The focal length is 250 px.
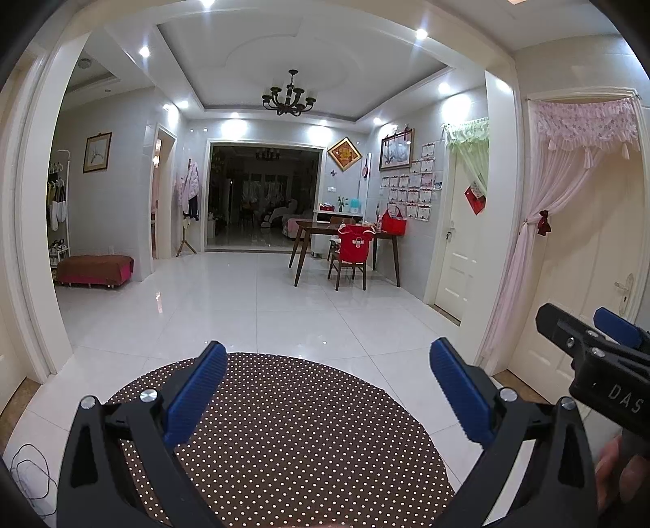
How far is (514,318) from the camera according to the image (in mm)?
1357

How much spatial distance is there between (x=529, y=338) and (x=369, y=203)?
344.5 cm

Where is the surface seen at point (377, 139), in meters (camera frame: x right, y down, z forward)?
(0.866, -2.322, 3.896)

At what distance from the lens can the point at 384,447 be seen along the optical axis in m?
0.302

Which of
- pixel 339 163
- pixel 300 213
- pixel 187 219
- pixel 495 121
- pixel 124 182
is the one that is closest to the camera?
pixel 495 121

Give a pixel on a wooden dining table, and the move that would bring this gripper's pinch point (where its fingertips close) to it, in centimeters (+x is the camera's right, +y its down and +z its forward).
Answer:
[323,227], offset (-4.5, -57.3, 289.5)

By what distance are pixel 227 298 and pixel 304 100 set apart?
98.45 inches

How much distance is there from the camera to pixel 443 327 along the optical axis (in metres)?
2.255

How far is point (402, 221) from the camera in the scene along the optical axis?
3.232 meters

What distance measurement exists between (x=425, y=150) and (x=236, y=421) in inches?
128.70

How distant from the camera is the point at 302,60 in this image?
2041mm

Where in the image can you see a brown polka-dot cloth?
[284,439]

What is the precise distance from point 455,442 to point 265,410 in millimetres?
1159

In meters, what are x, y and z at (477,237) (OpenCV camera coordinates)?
(1.486, -0.337, 2.150)

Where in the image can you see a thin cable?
(29,479)

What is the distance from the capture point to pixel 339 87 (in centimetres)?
270.5

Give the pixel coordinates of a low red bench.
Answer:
(96, 268)

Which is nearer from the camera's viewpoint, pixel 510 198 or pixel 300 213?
pixel 510 198

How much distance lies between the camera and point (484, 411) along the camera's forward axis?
0.061 metres

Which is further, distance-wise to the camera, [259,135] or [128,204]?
[259,135]

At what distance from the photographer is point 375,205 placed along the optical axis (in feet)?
13.317
